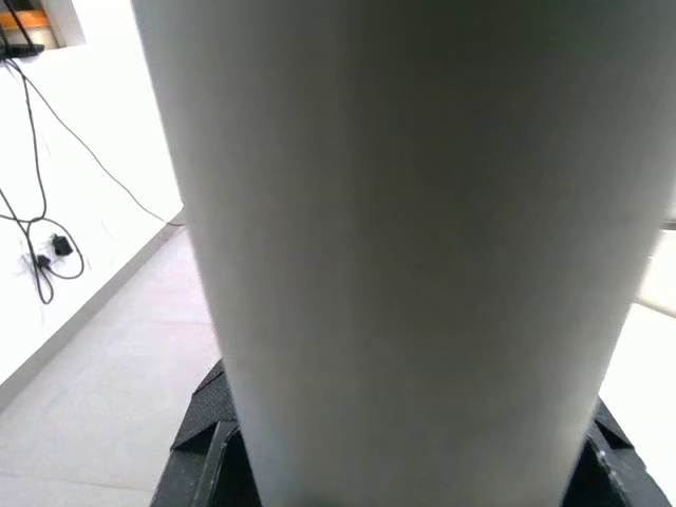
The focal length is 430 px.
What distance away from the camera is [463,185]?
0.038 metres

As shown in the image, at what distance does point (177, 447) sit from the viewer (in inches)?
2.74

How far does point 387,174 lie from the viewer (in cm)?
3.8

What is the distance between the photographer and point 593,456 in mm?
61

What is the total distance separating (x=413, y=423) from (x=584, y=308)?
0.072ft

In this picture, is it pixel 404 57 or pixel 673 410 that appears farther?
pixel 673 410

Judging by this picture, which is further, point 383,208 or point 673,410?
point 673,410

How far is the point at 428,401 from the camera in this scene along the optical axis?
1.80 inches

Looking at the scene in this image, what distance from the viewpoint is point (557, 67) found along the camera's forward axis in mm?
36

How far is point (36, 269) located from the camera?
1.193 m

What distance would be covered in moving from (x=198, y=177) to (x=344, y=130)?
0.053 feet

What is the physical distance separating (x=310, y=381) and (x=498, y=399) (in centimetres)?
2.1

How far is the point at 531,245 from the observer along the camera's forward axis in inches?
1.57

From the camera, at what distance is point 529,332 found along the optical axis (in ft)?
0.142

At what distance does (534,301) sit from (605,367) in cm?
2.0

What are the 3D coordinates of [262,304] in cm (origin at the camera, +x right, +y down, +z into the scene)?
(-0.8, 0.6, 4.4)

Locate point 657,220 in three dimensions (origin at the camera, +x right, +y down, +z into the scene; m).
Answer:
(0.033, -0.003, 0.043)

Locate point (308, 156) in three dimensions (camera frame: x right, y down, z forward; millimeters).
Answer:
(-3, -9, 39)
